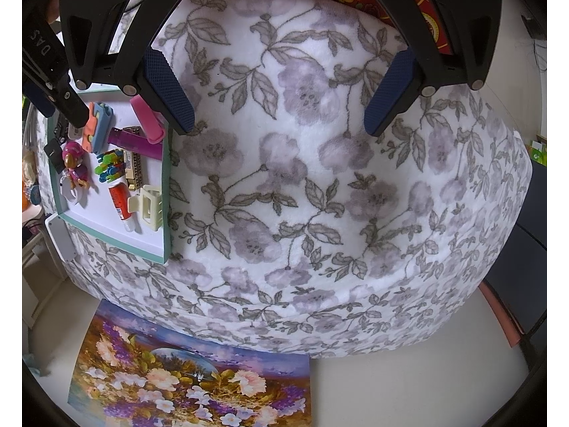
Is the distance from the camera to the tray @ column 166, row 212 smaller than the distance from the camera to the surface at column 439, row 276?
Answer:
yes
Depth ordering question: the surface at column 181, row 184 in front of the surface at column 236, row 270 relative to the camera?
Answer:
yes
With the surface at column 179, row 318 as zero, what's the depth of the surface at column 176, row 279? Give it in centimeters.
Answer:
Something like -6.8 cm.
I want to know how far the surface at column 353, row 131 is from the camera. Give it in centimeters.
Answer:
Somewhere near 20.4 cm.
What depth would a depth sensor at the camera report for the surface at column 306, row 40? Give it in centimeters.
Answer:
It's roughly 15.4 cm from the lens.
